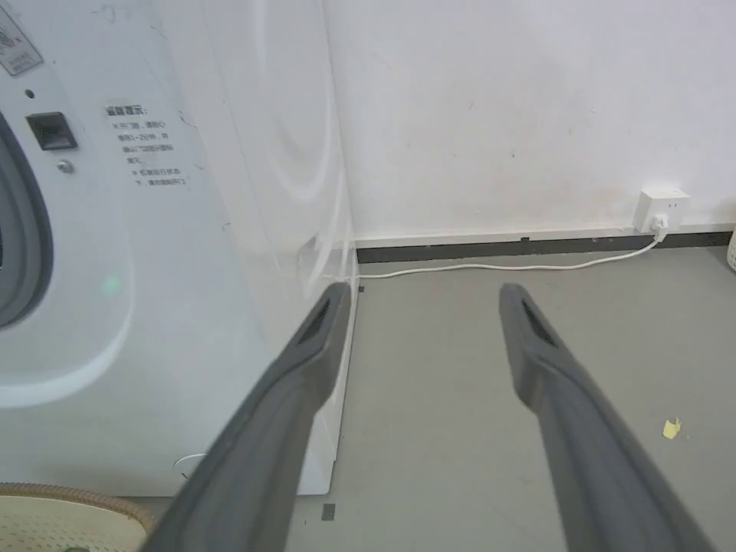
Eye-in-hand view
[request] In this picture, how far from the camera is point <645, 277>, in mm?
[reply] ~756 millimeters
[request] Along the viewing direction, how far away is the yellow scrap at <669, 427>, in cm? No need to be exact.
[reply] ~51 centimeters
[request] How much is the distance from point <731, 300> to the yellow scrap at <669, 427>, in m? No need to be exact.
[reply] ~0.39 meters
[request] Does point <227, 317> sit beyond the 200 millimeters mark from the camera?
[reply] Yes
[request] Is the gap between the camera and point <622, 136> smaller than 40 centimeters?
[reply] No
